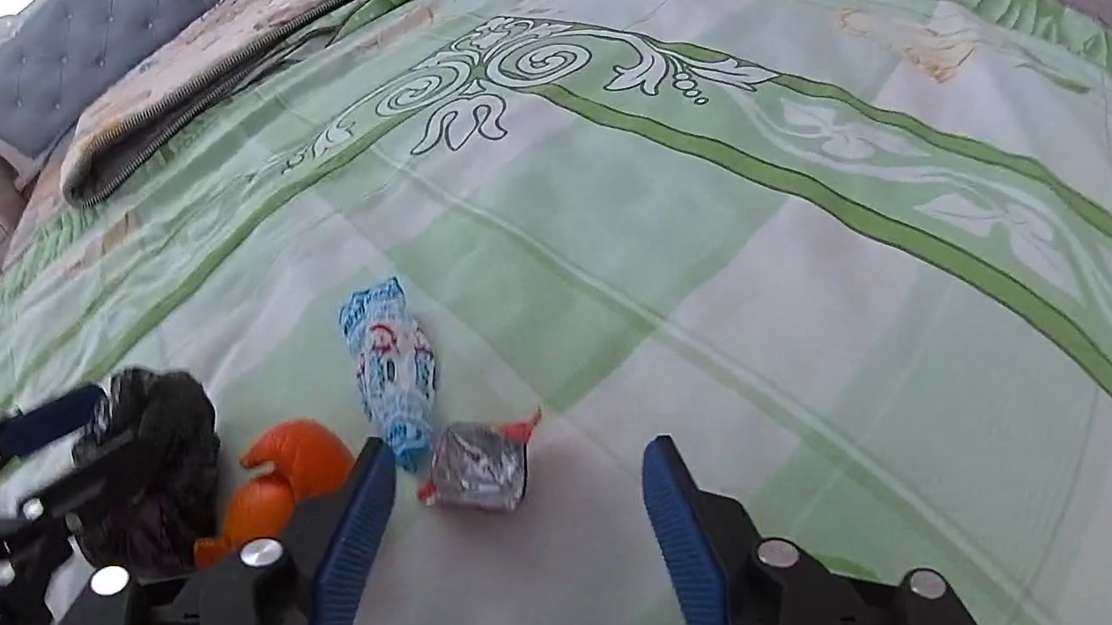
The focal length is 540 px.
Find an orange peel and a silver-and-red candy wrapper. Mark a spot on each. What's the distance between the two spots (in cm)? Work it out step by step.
Orange peel: at (287, 477), depth: about 13.9 cm
Silver-and-red candy wrapper: at (478, 468), depth: about 13.6 cm
Difference across the image: about 5.6 cm
Depth difference = 13.9 - 13.6 = 0.3 cm
Total distance = sqrt(difference across the image^2 + depth difference^2) = sqrt(5.6^2 + 0.3^2) = 5.6 cm
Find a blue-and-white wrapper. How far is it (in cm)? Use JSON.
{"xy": [392, 372], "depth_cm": 17.3}
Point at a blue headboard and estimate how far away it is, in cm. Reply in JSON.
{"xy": [103, 28], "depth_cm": 116.3}
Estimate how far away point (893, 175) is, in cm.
18.2
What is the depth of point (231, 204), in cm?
33.4
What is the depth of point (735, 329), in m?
0.163
